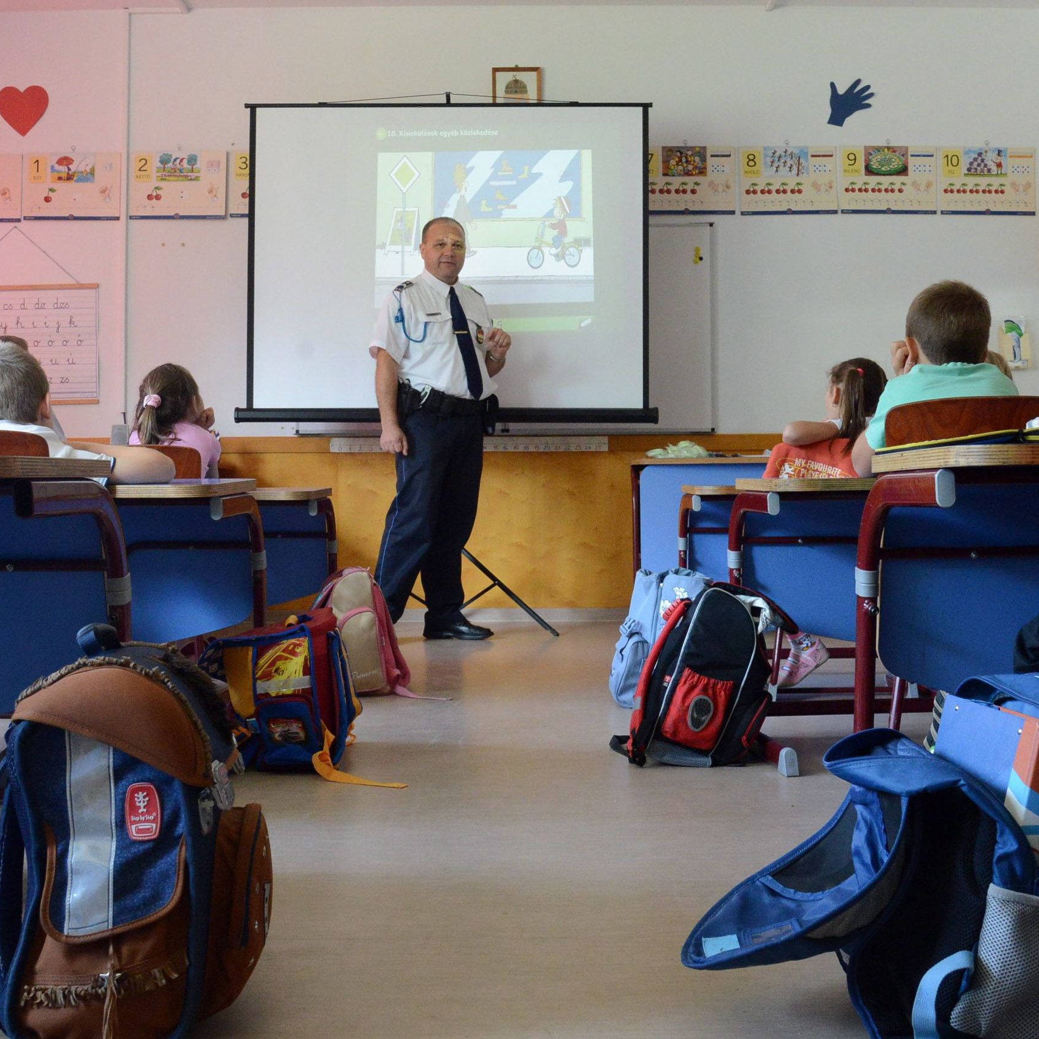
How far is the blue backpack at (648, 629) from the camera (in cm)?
272.7
